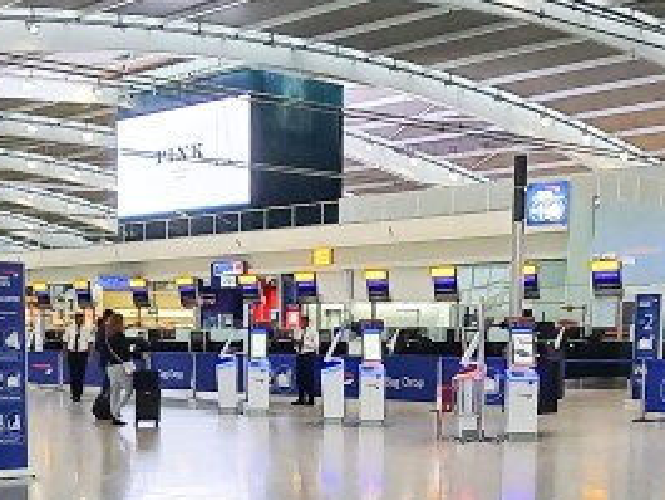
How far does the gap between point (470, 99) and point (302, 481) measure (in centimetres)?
2917

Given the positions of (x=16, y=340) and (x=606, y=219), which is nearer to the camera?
(x=16, y=340)

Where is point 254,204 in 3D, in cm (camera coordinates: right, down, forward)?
(-229, -125, 3278)

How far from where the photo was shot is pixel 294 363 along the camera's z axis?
18.3 meters

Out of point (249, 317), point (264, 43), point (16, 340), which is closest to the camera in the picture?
point (16, 340)

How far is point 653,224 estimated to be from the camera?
26626mm

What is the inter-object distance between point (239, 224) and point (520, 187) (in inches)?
844

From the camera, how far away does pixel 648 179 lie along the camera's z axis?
28.5m

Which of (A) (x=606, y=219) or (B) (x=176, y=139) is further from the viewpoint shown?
(B) (x=176, y=139)

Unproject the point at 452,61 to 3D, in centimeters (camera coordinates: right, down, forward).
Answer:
(340, -551, 3499)

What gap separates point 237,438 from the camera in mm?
12693

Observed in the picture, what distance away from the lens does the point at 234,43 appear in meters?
31.1

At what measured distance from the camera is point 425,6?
28913mm

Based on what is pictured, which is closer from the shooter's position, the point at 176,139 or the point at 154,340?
the point at 154,340

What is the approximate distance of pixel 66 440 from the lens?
1209cm

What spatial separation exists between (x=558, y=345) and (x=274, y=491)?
15.3 meters

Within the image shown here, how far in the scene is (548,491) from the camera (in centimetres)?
890

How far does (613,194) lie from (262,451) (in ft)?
61.5

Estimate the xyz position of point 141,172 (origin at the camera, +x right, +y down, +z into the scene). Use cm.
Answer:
(-594, -237, 3533)

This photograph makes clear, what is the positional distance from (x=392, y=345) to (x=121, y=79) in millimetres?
15973

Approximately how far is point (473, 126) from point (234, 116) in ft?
43.3

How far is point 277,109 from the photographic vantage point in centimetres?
3327

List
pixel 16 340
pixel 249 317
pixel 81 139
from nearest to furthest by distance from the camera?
pixel 16 340
pixel 249 317
pixel 81 139
